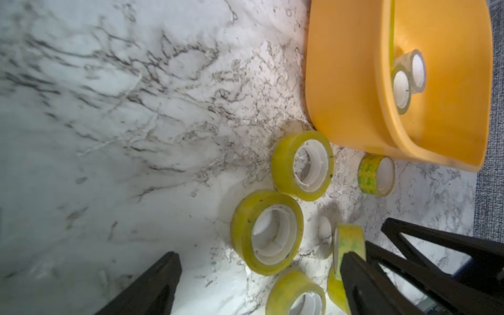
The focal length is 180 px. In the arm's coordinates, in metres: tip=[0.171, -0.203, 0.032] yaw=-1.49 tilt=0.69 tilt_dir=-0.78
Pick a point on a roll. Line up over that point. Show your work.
Roll: pixel (266, 221)
Going straight down, the gripper lands at: (250, 253)
Gap right in the picture: about 0.021 m
Gap up in the picture: about 0.009 m
Picture right, in the arm's axes = (cos(yaw), sin(yaw)) = (cos(-1.49), sin(-1.49)) = (0.081, -0.997)
Picture up, in the arm's axes = (-sin(yaw), cos(yaw)) = (0.997, 0.081)
Move = gap right * picture right + gap up * picture up = 0.021 * (0.081, -0.997) + 0.009 * (0.997, 0.081) = (0.011, -0.020) m
Goal = tip + move = (0.171, -0.203) + (0.011, -0.020) = (0.182, -0.223) m
Distance to move = sqrt(0.011^2 + (-0.020)^2) = 0.023 m
Lined up before moving (within 0.02 m)? 0.023 >= 0.02, so no
